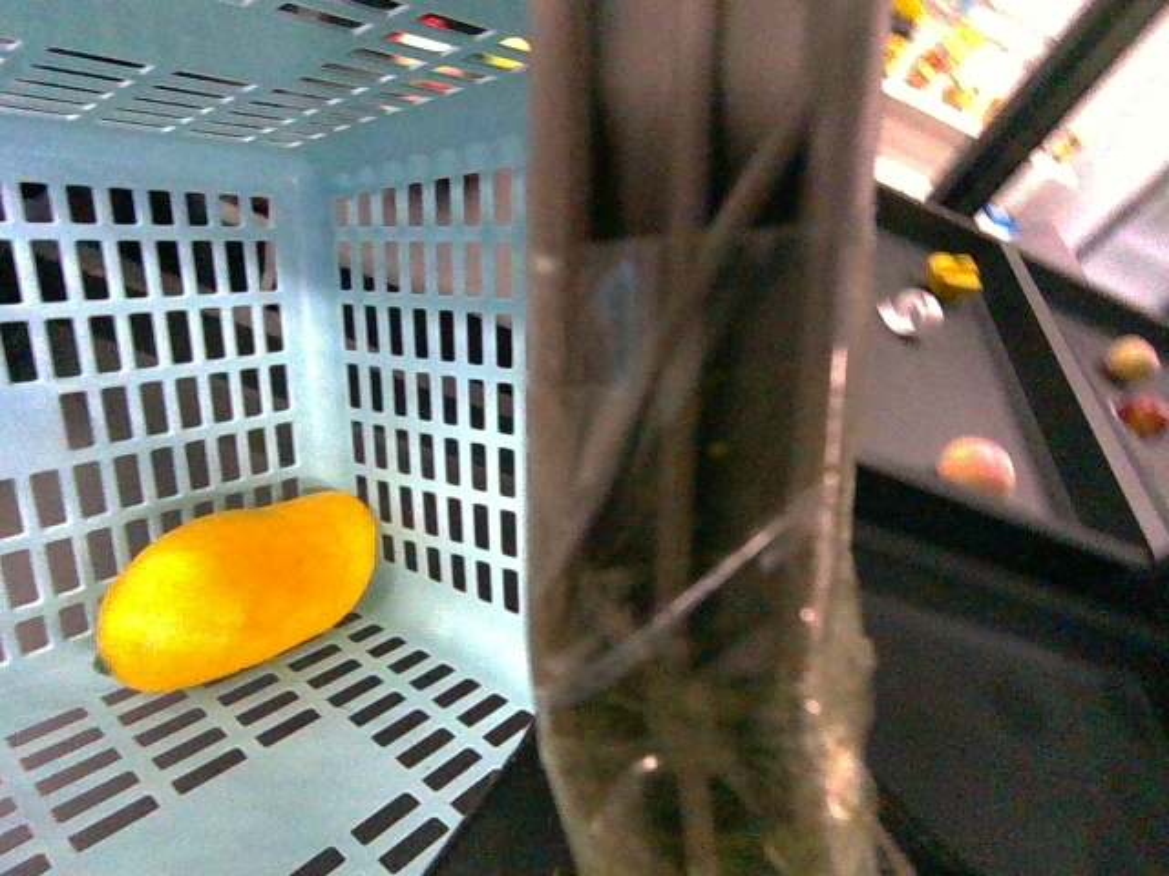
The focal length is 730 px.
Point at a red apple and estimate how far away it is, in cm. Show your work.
Pixel: (976, 464)
Opposite edges: (943, 451), (1014, 475)
Apparent span = sqrt((1014 - 943)^2 + (475 - 451)^2) = 75 px
Real span: about 9.7 cm
Depth = focal length * real span / apparent span = 730 * 9.7 / 75 = 94.4 cm
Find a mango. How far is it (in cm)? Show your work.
Pixel: (232, 588)
Opposite edges: (209, 515), (264, 659)
Apparent span = sqrt((264 - 209)^2 + (659 - 515)^2) = 154 px
Real span: about 6.3 cm
Depth = focal length * real span / apparent span = 730 * 6.3 / 154 = 29.9 cm
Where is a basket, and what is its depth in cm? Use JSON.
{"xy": [262, 196], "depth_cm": 30.5}
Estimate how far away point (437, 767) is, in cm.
27.8
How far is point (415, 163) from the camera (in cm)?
28.0
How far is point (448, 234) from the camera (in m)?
0.28
